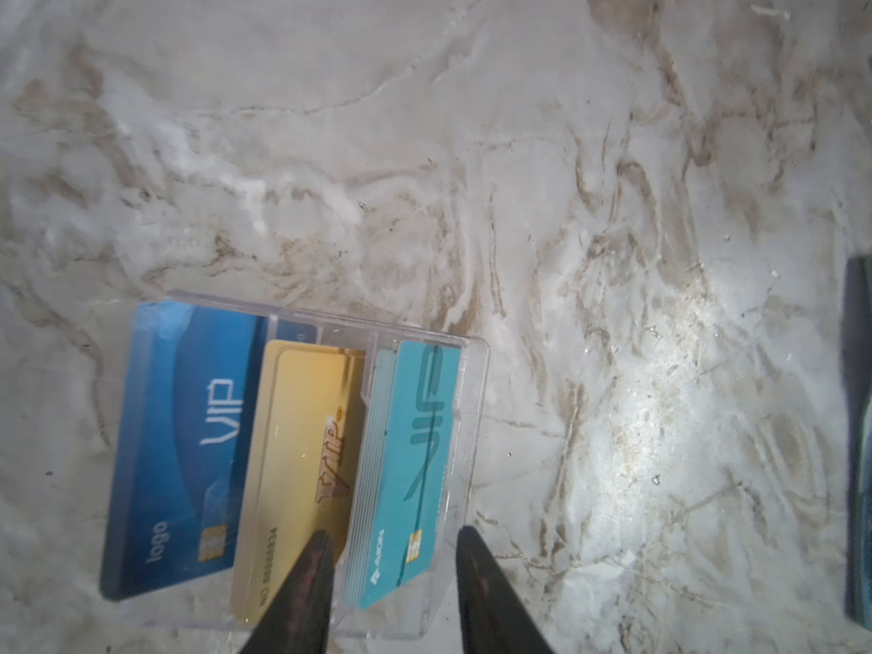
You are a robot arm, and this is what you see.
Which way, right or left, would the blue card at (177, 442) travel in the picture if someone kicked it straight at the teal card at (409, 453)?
right
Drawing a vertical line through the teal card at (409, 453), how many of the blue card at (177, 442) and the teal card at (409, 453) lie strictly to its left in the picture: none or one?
one
